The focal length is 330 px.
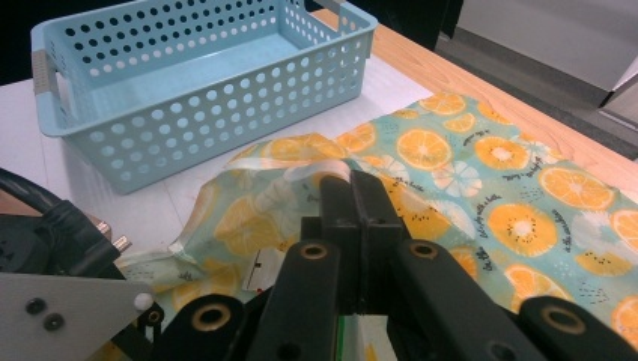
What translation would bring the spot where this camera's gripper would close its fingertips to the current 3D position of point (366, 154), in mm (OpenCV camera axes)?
(36, -31, 195)

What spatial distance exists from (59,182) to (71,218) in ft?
0.723

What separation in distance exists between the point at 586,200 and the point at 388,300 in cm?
26.6

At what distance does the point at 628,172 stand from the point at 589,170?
0.119 feet

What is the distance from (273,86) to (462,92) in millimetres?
246

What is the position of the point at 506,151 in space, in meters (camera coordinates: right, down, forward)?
(0.174, -0.027, 0.302)

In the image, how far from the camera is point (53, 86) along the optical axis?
0.269m

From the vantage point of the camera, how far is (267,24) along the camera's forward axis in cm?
46.2

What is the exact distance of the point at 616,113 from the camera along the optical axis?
51.38 inches

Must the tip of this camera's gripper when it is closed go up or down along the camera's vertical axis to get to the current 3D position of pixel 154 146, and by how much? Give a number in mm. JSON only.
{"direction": "up", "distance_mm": 35}

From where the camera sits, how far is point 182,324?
54mm

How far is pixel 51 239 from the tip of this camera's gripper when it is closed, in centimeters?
12.1

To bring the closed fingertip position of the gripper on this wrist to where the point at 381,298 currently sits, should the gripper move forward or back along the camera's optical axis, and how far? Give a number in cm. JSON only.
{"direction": "back", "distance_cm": 3.2}

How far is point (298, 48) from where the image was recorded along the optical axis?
0.449 meters

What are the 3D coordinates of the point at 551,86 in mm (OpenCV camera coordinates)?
(1030, -415, 1435)

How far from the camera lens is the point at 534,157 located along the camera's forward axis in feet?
0.965

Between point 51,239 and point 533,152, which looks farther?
point 533,152

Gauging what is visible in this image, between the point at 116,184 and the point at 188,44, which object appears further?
the point at 188,44

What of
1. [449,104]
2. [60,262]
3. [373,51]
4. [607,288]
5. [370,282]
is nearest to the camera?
[370,282]

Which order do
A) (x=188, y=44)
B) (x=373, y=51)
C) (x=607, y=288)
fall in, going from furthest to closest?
1. (x=373, y=51)
2. (x=188, y=44)
3. (x=607, y=288)

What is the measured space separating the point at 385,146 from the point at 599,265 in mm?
183

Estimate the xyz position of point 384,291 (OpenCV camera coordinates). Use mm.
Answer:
(16, 27, 80)

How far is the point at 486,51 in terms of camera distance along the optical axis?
5.317ft

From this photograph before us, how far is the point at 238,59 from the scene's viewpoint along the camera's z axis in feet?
1.424

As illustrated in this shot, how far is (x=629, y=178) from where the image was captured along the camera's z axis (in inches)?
12.22

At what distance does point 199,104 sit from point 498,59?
172.2 centimetres

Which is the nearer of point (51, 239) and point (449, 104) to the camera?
point (51, 239)
